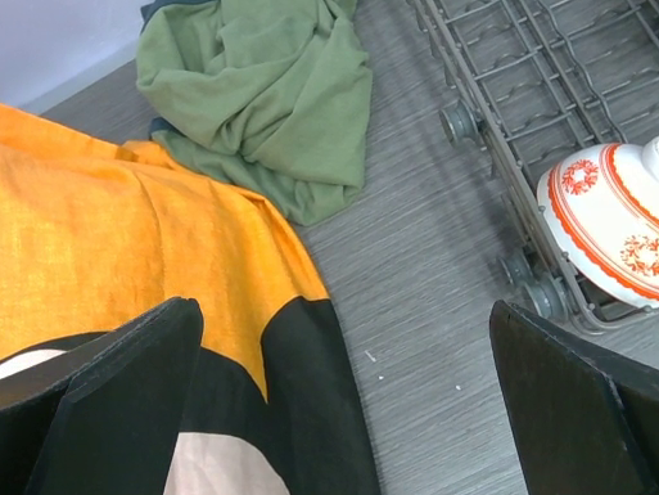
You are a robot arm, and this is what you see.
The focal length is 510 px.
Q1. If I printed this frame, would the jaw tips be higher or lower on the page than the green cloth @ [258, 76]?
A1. lower

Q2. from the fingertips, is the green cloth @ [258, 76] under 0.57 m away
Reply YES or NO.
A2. YES

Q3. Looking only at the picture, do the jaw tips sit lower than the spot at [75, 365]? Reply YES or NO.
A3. NO

